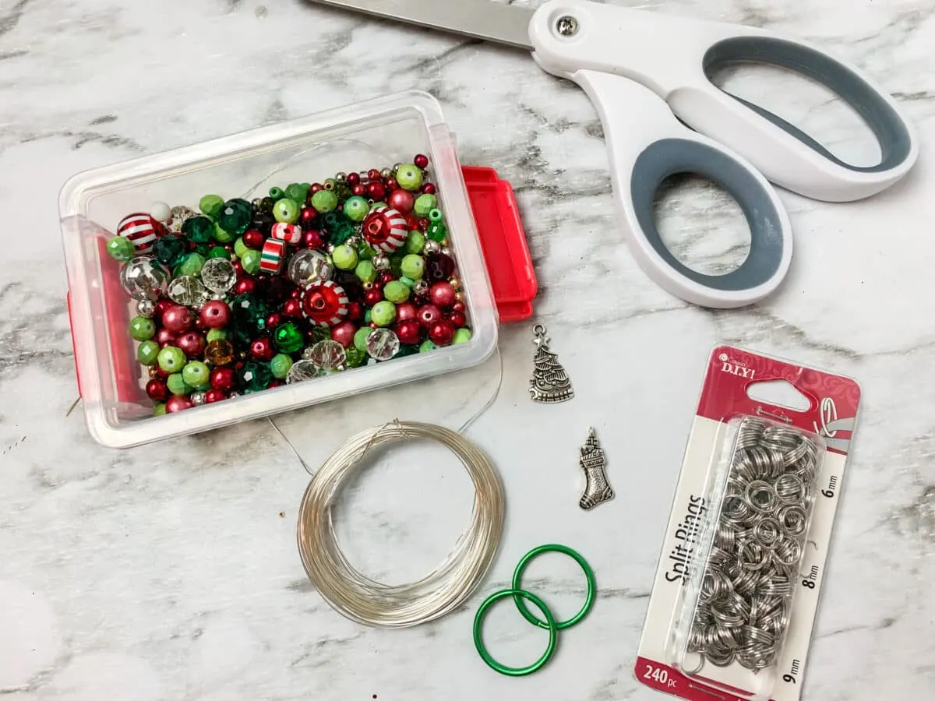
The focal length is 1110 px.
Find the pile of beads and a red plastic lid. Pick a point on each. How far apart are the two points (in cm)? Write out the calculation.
Pile of beads: at (289, 283), depth: about 34.2 cm
Red plastic lid: at (503, 243), depth: about 34.7 cm
Offset across the image: about 6.7 cm
Depth offset = 34.7 - 34.2 = 0.5 cm
Total distance = sqrt(offset across the image^2 + depth offset^2) = sqrt(6.7^2 + 0.5^2) = 6.7 cm
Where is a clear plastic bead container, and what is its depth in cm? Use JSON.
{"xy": [249, 181], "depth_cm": 35.9}
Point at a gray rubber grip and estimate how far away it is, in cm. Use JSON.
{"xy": [831, 81], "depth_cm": 35.1}
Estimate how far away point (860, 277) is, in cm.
35.4
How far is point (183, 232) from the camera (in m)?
0.346
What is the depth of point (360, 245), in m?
0.344
